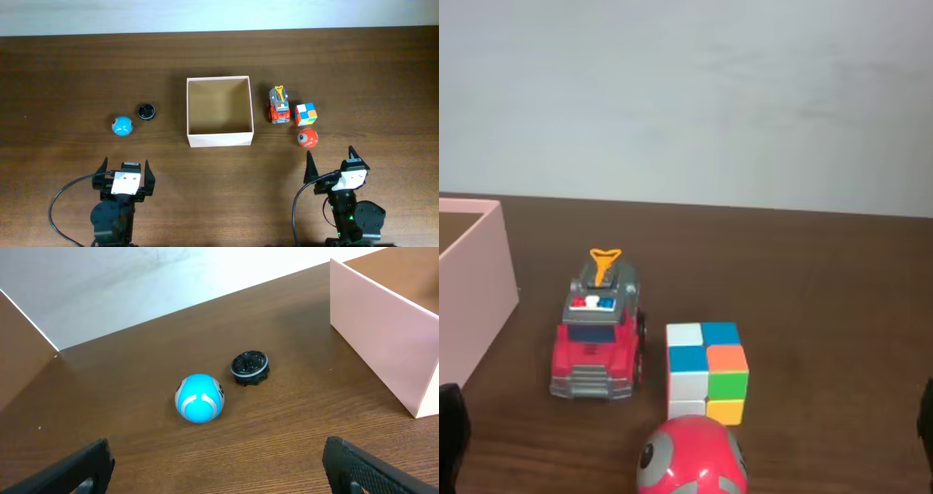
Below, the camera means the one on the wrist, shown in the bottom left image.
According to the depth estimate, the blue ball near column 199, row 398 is 9.9 in from the camera.
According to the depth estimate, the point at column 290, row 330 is 14.7 in from the camera.
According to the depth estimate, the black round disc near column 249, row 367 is 12.0 in from the camera.
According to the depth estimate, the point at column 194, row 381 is 10.1 in from the camera.
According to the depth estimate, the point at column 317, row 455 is 8.3 in from the camera.
